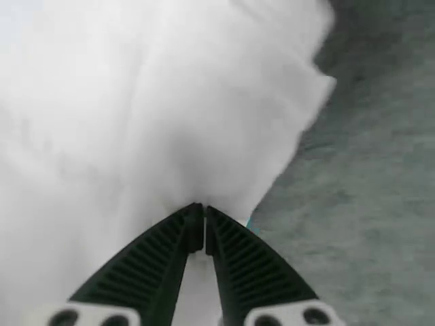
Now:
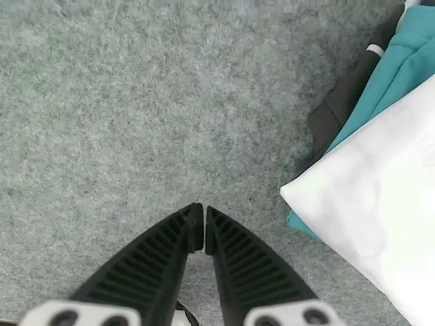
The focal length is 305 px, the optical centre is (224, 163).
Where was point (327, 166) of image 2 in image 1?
out of view
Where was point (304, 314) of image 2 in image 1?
on the gripper
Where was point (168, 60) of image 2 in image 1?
out of view
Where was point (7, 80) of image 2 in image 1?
out of view
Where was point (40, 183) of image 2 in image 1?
out of view
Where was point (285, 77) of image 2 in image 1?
out of view
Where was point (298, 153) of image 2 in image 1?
out of view
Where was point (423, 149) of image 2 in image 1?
out of view
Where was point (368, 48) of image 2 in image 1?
out of view
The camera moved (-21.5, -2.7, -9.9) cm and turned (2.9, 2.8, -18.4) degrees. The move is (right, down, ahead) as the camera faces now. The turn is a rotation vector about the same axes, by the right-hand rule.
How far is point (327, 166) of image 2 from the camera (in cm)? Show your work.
Match in image 1: out of view, so can't triangulate
Depth ≈ 20.0 cm
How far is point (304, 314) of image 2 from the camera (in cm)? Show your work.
Match in image 1: it moves with the camera, so can't triangulate
Depth ≈ 7.4 cm
